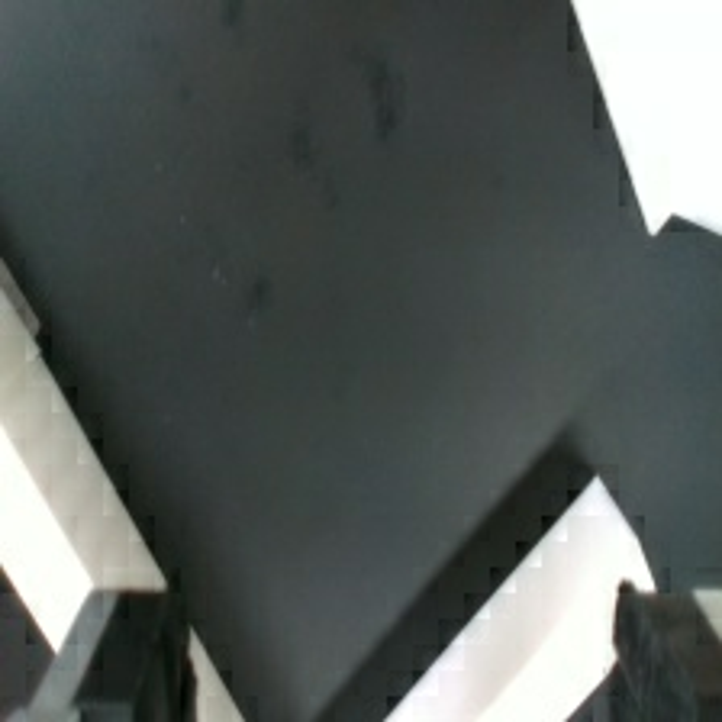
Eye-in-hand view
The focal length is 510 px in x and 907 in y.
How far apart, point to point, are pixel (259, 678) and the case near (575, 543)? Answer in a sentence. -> Pixel (259, 678) and the case near (575, 543) are 131 mm apart.
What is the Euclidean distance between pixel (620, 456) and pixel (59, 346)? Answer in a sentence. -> Pixel (59, 346) lies at a distance from pixel (620, 456) of about 216 mm.
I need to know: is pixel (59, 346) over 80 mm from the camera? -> yes
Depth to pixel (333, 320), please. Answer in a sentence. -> The distance between the lens and pixel (333, 320) is 190 mm.
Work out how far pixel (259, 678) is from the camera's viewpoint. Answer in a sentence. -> Relative to the camera, pixel (259, 678) sits at a depth of 214 mm.
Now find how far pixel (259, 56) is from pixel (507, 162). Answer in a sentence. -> Going straight from pixel (507, 162) to pixel (259, 56) covers 90 mm.
